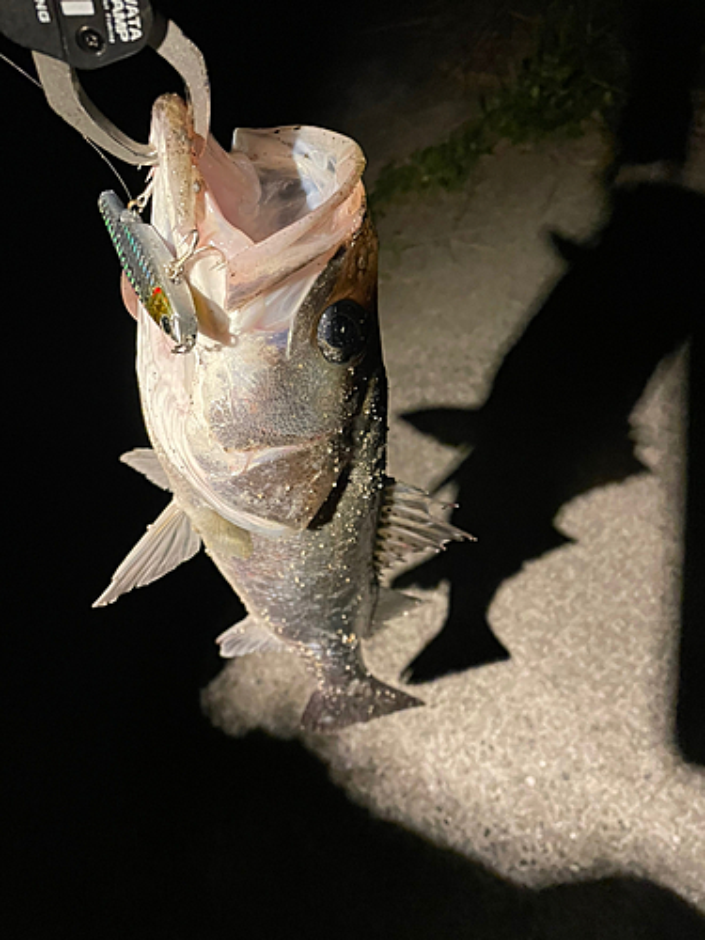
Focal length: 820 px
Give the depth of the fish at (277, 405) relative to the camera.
15.3 in
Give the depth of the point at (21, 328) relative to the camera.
19.4 in
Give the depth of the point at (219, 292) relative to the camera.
14.0 in
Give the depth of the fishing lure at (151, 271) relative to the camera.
12.5 in
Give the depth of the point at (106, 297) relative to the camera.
21.0 in
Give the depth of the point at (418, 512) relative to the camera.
20.2 in
